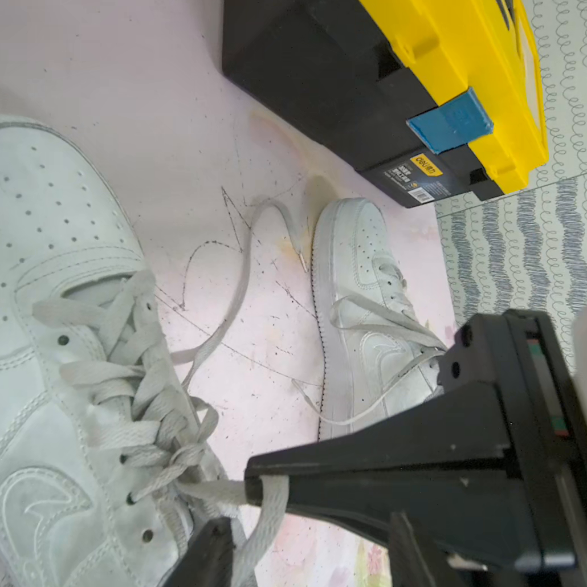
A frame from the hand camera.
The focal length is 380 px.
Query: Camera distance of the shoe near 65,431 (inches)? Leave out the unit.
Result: 5.9
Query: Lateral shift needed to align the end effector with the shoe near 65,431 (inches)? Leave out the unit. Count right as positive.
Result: -3.8
